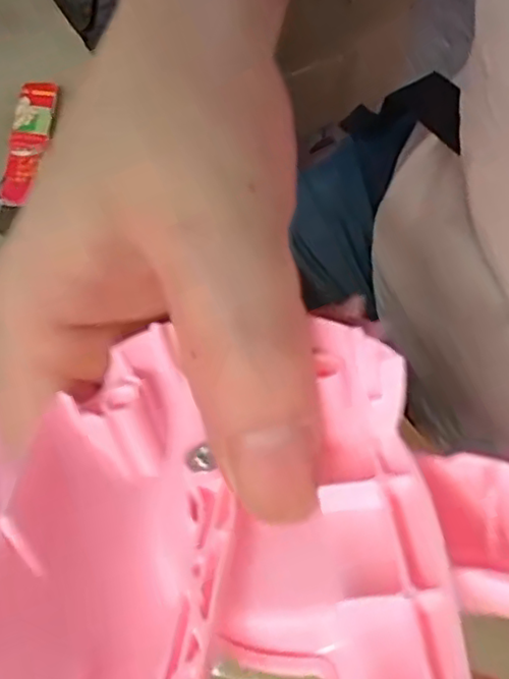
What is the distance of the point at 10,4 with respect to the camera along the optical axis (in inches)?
15.34

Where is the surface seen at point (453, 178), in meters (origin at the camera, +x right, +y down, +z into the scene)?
(0.099, -0.083, 0.330)

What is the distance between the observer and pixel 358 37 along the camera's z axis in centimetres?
81.0

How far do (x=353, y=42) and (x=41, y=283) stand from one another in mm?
817

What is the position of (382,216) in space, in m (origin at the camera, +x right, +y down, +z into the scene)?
(0.068, -0.069, 0.353)

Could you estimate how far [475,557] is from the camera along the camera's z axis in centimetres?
10.3

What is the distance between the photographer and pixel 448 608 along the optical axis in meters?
0.09

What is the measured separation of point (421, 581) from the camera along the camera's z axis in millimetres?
89

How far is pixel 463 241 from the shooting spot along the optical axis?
1.063ft

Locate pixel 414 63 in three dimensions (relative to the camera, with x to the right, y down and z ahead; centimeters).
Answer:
(21.0, -37.2, 85.1)

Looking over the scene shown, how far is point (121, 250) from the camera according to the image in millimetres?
109

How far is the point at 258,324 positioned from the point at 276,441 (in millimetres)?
18

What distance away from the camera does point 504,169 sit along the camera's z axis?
24.5cm

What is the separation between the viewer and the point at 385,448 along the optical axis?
0.351 feet
